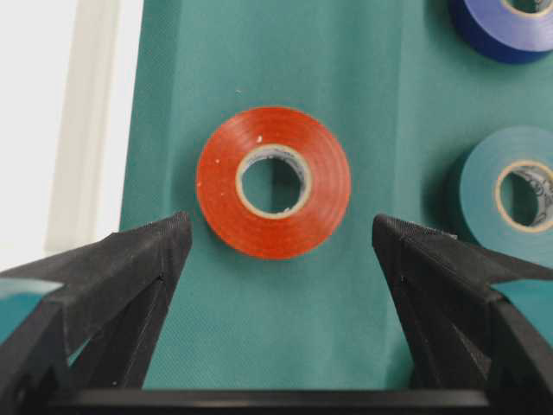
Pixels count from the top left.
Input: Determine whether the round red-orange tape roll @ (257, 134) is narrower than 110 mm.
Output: yep
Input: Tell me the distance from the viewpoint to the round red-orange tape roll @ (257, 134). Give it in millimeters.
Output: 267 mm
